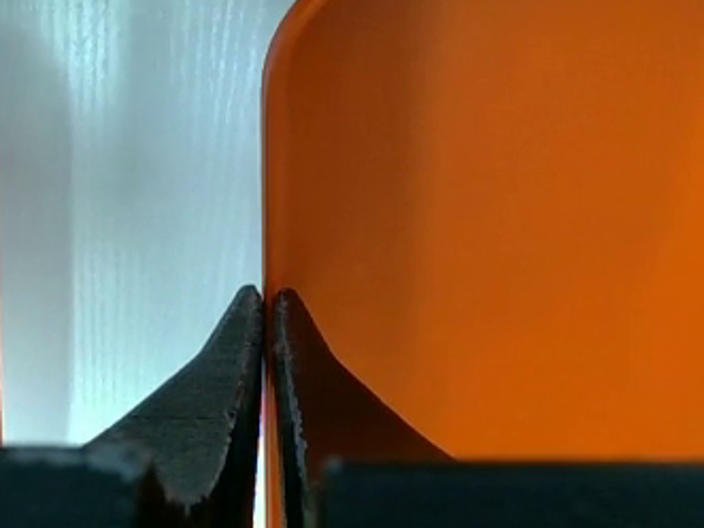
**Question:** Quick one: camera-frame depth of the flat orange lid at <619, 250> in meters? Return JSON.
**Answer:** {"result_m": 0.183}

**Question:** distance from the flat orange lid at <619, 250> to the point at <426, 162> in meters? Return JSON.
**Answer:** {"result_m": 0.048}

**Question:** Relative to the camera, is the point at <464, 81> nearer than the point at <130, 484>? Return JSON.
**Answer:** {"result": false}

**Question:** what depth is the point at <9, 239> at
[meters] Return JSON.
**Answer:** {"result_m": 0.230}

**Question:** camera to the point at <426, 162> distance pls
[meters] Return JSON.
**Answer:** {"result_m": 0.167}

